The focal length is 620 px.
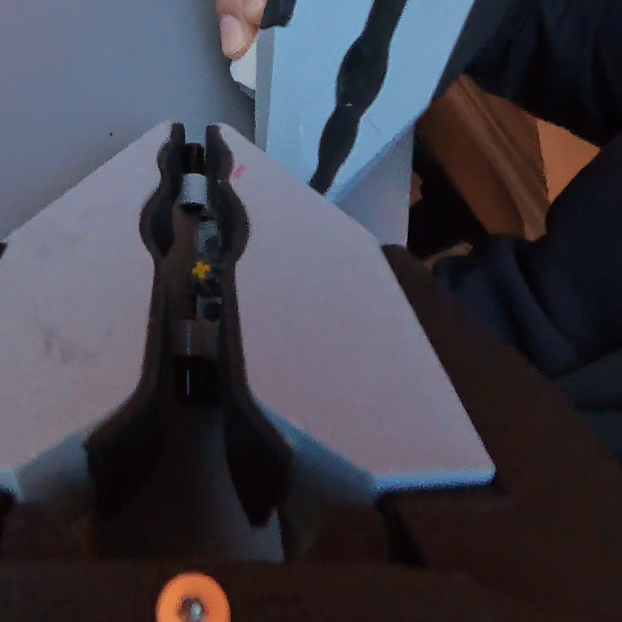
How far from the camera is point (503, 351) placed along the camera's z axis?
8.6 cm

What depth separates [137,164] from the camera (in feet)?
0.350

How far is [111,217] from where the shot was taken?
9.5cm

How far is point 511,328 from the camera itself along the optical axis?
335 millimetres

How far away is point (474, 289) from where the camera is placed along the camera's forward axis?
35.5 centimetres

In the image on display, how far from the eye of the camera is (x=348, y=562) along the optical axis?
6.4 cm
